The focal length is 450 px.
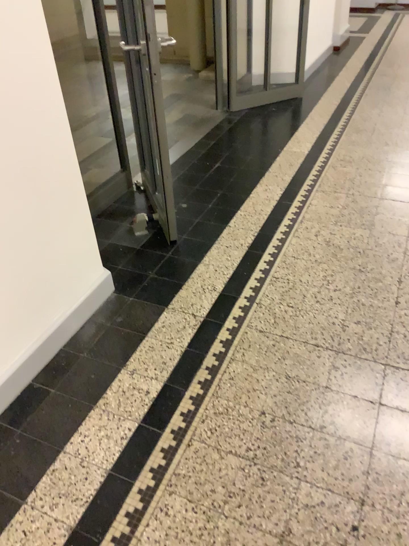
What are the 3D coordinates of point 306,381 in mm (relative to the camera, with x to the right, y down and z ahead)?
(415, 460, 1818)

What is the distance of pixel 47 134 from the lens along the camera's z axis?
169cm

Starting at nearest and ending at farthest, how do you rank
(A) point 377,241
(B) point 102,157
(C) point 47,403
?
(C) point 47,403, (A) point 377,241, (B) point 102,157

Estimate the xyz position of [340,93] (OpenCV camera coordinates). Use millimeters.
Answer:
(1444, -1821, 4758)

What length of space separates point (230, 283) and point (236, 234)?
48cm

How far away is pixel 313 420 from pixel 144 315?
923mm

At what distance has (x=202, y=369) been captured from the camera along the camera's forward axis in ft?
6.26

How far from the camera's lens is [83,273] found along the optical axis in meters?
2.08

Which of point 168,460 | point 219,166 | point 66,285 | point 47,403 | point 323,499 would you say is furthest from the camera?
point 219,166

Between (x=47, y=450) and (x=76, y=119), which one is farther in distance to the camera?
(x=76, y=119)

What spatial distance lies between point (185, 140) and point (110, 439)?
2885 millimetres

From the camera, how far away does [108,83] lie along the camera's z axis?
9.29 ft

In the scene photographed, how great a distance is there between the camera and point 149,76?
7.01 ft

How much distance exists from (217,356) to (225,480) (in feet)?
1.81

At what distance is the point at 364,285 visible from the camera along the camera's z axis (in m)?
2.26

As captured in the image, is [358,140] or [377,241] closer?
[377,241]

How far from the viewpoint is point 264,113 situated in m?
4.45

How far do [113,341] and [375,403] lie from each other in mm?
1133

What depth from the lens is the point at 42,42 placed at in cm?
159

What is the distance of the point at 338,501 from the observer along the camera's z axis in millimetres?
1438

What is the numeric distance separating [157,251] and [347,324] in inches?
44.5

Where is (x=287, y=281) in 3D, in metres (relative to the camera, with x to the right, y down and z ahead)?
(0.43, 0.07, 2.33)

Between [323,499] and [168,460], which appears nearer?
[323,499]
